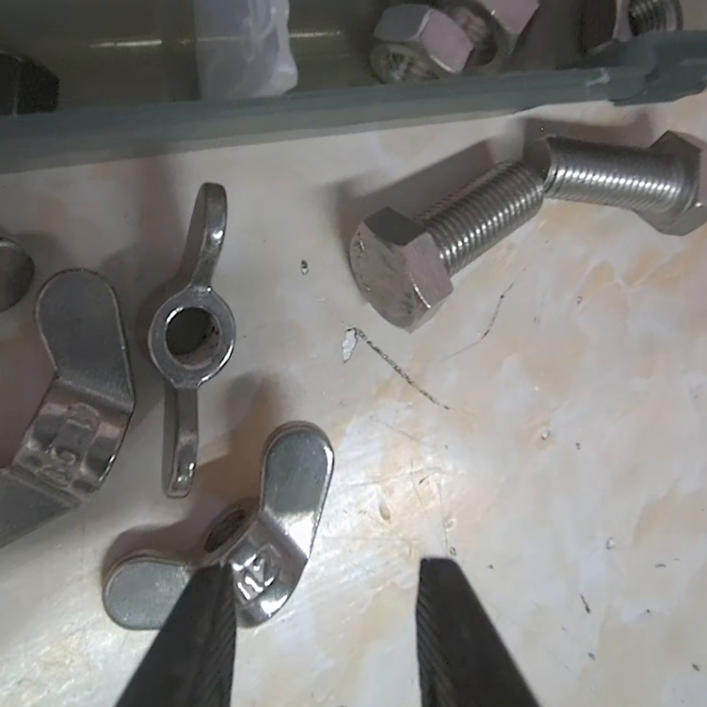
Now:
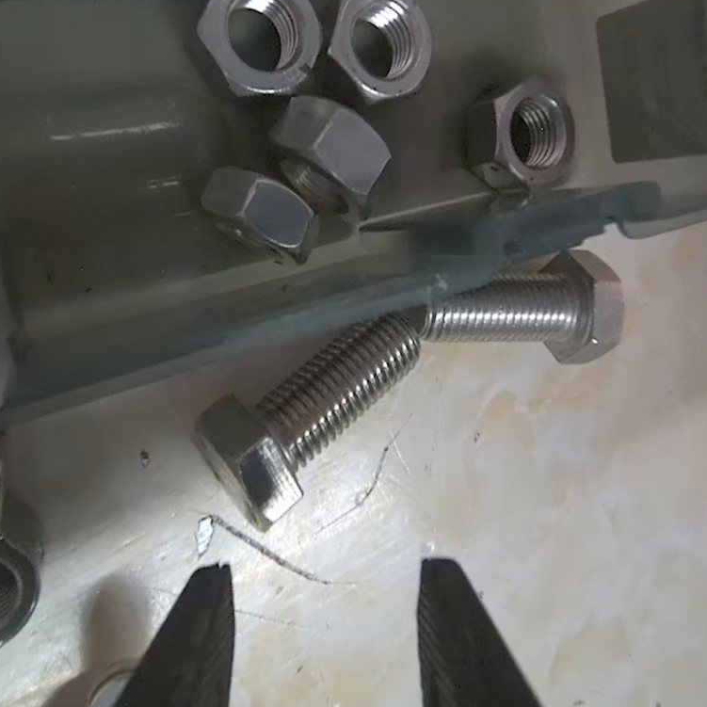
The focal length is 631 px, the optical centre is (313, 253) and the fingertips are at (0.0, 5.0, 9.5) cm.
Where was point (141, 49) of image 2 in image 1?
out of view
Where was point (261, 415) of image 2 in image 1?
[418, 222]
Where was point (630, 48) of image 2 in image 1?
out of view
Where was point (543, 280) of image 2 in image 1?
[652, 152]
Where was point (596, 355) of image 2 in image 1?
[694, 224]
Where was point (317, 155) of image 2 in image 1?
out of view
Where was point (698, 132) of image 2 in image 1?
out of view
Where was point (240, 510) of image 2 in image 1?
[387, 317]
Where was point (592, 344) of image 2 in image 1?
[695, 208]
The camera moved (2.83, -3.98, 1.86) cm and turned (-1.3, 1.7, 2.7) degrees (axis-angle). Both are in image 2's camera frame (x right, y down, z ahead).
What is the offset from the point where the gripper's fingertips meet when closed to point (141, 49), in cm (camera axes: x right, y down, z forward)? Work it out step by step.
In image 1: out of view, so can't triangulate
Depth by eye ≈ 12.7 cm
Right of the camera ≈ -3.5 cm
Down from the camera ≈ -3.8 cm
Offset = (right, down, depth) − fingertips = (-3.5, -3.8, 12.7) − (0.0, 5.0, 9.5) = (-3.5, -8.8, 3.2) cm
Would closing now pinch that exact spot? no
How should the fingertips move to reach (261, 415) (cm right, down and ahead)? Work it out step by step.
In image 1: (418, 222)
Lens distortion: small
Corrected for the turn = (418, 222) rotated by (1.3, -1.7, -2.7) degrees = (397, 203)
Disparity in y = 203 − 415 = -212 px
Pixels from centre = 203 − 253 = -50 px
Depth = (focal length × move down − pixels from centre × move ahead) ÷ disparity = (631 × (-3.98) − (-50) × 1.86) ÷ (-212) = (-2511.38 − (-93)) ÷ (-212) = -2418.38 ÷ (-212) = 11.4 cm
Right of the camera = (x − centre x) × depth ÷ focal length = (261 − 313) × 11.4 ÷ 631 = -0.9 cm
Down from the camera = (y − centre y) × depth ÷ focal length = (415 − 253) × 11.4 ÷ 631 = 2.9 cm
Offset = (right, down, depth) − fingertips = (-0.9, 2.9, 11.4) − (0.0, 5.0, 9.5) = (-0.9, -2.1, 1.9) cm
Would closing now pinch that exact spot? no
